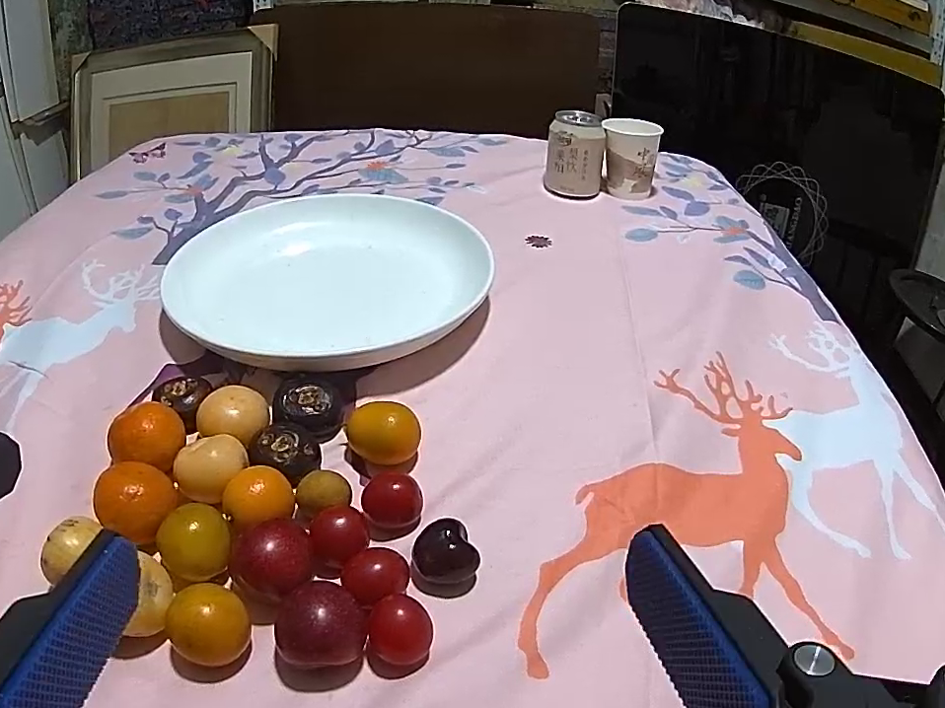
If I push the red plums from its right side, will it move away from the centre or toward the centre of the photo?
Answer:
Away from the centre
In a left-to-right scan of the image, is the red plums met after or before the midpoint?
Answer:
Before
